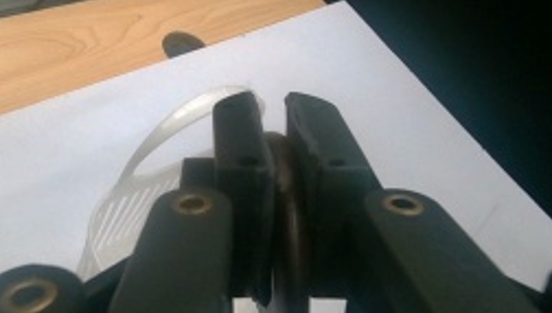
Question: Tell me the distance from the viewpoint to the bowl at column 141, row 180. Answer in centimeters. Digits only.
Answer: 22.8

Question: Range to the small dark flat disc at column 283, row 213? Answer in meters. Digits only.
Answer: 0.092

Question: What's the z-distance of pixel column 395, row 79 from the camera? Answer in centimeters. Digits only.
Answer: 57.2

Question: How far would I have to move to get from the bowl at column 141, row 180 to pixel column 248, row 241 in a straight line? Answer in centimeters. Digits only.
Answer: 15.1

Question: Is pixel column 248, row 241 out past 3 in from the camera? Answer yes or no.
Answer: Yes.

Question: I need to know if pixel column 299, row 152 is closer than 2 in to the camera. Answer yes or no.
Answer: No.

